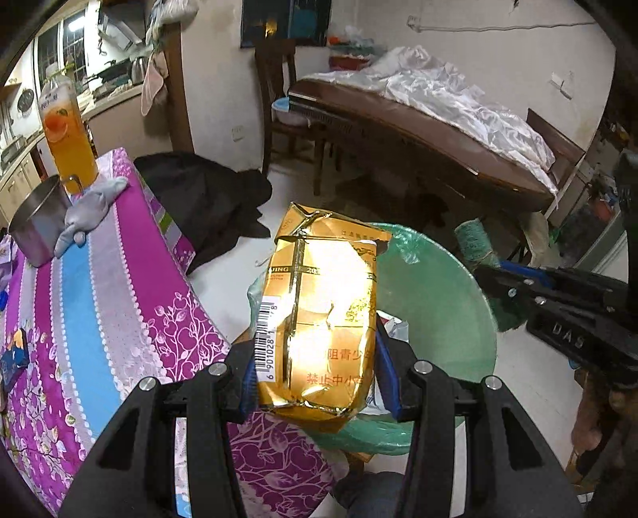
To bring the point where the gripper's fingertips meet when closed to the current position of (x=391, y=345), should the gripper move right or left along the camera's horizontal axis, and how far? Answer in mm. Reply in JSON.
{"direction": "right", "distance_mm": 27}

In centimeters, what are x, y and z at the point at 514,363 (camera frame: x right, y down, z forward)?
(97.0, 50.6, 86.5)

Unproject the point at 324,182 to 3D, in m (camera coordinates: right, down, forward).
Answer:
(0.018, -0.530, 1.537)

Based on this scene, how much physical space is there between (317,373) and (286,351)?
0.014 m

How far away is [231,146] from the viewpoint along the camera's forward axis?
1358mm

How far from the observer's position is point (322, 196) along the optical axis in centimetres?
145.3

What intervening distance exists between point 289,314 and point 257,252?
1.135m

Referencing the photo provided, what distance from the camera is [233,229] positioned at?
46.42 inches

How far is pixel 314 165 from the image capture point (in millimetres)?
1294

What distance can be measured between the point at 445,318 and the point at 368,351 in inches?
9.67

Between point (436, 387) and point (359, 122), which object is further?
point (359, 122)

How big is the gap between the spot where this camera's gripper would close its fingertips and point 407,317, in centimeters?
24.9

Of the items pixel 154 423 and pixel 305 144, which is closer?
pixel 154 423

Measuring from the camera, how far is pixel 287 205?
1.382 m

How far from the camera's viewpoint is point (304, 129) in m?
1.157

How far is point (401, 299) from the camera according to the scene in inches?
13.39

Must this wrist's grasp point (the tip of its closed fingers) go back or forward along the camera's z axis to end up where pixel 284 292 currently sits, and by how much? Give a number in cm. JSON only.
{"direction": "back", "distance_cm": 3.5}

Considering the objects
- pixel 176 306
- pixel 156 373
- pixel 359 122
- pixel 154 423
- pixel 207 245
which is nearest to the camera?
pixel 154 423

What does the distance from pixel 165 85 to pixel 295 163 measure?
1074mm

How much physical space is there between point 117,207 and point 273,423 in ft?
1.201

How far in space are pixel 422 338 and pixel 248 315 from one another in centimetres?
82.0

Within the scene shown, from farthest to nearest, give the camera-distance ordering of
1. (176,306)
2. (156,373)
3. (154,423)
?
(176,306), (156,373), (154,423)

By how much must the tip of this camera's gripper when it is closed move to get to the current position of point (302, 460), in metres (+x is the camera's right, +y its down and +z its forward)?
(-0.014, 0.111, 0.007)

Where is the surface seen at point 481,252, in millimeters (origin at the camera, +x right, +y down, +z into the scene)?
(121, -8, 156)

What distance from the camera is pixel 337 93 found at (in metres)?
0.640

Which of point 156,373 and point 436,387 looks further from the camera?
point 156,373

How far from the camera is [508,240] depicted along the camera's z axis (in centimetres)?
137.4
